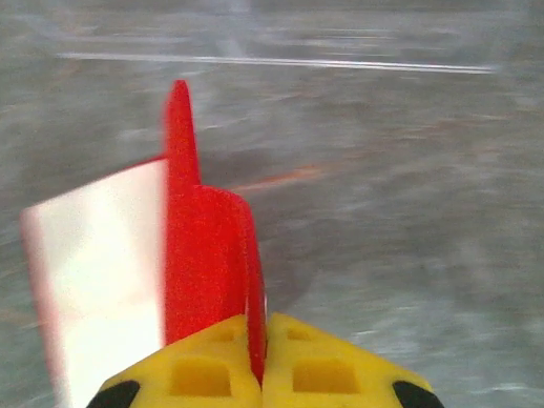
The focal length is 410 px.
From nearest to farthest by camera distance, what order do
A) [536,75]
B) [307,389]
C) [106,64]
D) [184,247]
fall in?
[307,389]
[536,75]
[184,247]
[106,64]

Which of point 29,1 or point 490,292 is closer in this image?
point 490,292

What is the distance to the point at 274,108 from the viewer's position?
16.6cm

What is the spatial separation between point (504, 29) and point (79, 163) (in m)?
0.187

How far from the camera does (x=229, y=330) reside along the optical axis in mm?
83

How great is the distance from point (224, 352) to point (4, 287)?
0.182 metres

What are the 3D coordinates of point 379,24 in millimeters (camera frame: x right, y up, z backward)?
(41, 69, -155)

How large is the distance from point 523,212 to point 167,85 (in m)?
0.150

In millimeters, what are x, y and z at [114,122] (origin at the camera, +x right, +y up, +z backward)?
(-74, 38, -189)

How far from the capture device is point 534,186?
13.8cm

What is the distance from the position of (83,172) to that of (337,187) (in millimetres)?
121

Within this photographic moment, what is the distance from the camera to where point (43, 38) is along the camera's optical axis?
0.205 m

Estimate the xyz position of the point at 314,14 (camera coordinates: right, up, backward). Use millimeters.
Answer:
(17, 77, -163)

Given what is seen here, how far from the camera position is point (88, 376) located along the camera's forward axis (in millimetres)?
184

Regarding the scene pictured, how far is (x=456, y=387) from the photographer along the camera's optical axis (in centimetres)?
14.3

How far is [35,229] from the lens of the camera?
20.0 centimetres

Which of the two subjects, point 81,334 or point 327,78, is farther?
point 81,334

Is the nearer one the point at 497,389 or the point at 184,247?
the point at 497,389

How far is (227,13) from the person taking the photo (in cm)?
17.4

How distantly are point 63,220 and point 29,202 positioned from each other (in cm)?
2.4

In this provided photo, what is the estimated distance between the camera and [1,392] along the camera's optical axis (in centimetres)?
20.2

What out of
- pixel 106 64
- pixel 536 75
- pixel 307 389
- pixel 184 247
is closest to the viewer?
pixel 307 389

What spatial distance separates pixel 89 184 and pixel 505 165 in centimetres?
17.4
